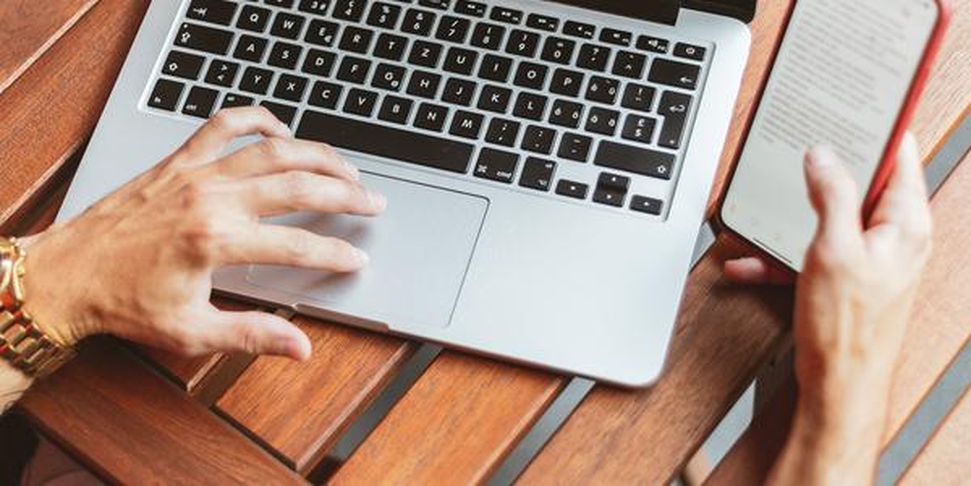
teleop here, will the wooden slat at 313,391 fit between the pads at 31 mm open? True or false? false
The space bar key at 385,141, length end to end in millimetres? 92
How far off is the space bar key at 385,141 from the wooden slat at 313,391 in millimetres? 137
